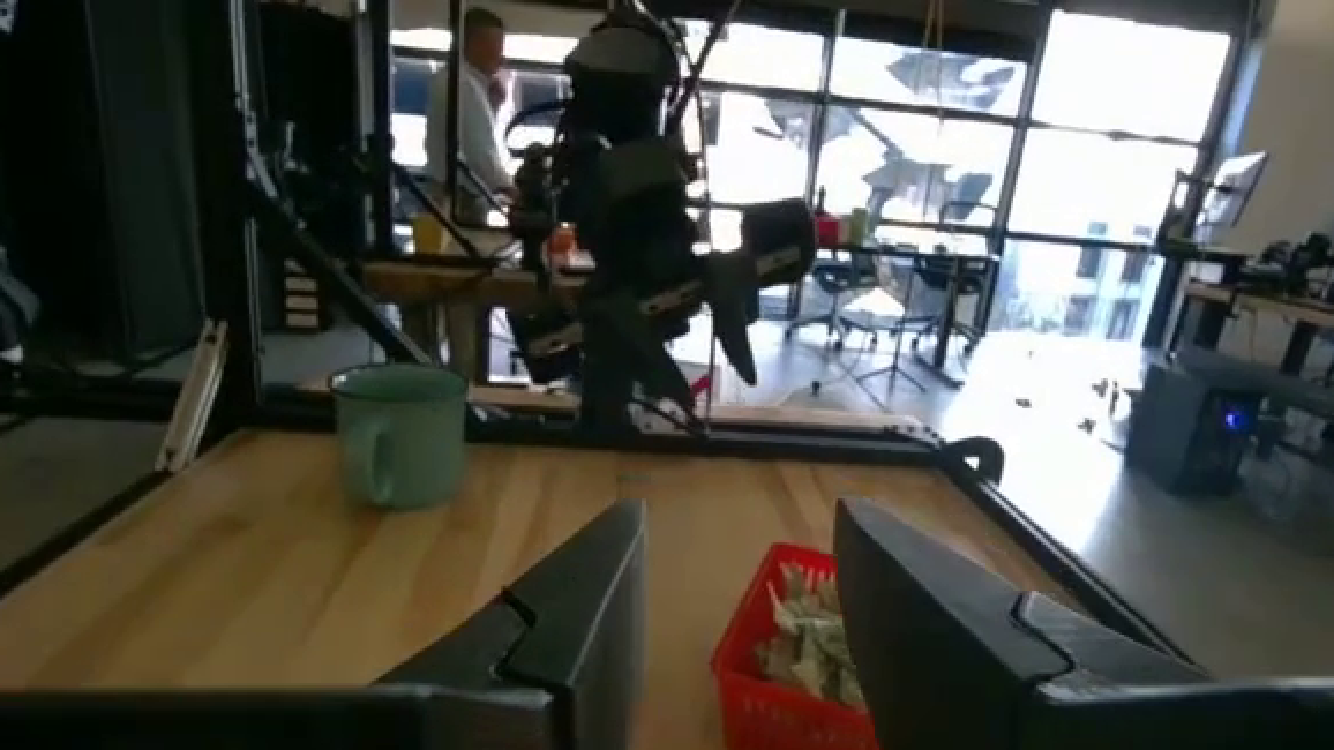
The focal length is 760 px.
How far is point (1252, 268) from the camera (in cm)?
336.7
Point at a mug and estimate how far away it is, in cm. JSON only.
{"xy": [400, 400], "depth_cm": 57.9}
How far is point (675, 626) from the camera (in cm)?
48.8
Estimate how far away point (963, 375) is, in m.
4.27
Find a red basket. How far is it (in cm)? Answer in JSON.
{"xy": [799, 735], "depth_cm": 36.1}
